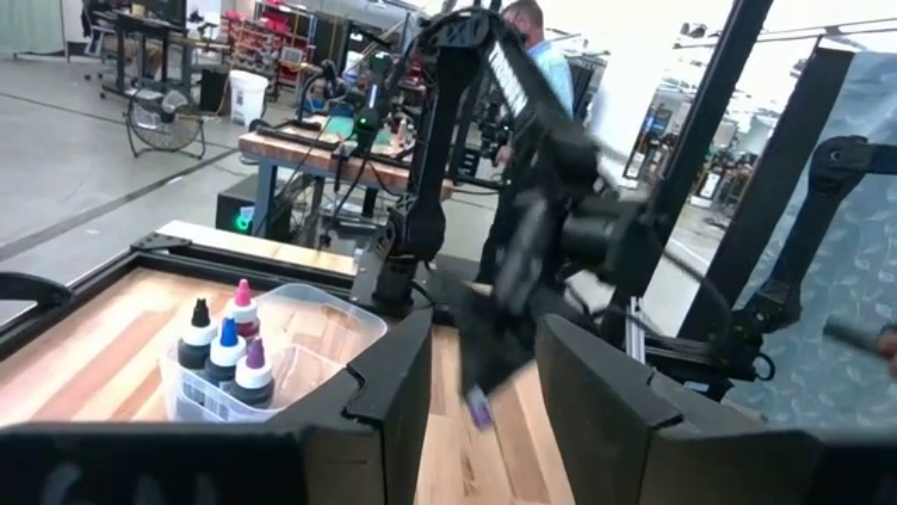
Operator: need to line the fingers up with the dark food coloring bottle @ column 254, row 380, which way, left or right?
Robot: Left
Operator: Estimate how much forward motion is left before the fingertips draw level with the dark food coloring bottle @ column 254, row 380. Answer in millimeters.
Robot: 209 mm
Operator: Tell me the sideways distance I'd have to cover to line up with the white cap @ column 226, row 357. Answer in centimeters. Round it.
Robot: Left 20 cm
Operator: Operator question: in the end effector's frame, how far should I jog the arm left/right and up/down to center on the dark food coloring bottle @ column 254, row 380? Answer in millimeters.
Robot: Left 169 mm; down 162 mm
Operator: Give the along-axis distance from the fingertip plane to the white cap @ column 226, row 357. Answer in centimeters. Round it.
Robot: 23 cm
